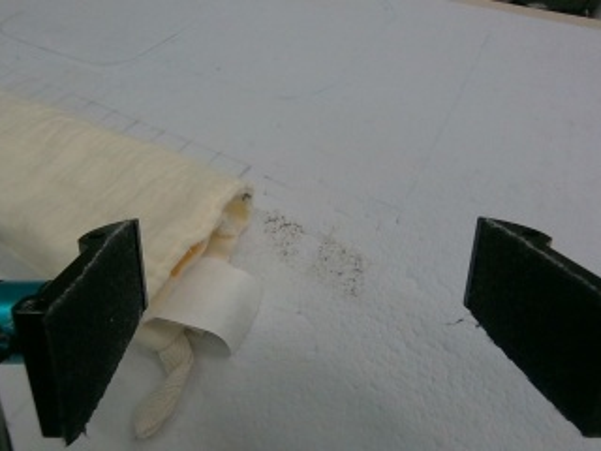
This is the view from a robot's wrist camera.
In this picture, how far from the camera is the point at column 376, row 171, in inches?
Close to 8.2 in.
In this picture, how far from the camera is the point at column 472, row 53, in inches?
Close to 11.4 in.
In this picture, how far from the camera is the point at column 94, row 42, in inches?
Close to 11.4 in.
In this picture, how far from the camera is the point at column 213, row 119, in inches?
Close to 9.1 in.
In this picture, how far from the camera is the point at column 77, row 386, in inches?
Close to 2.6 in.
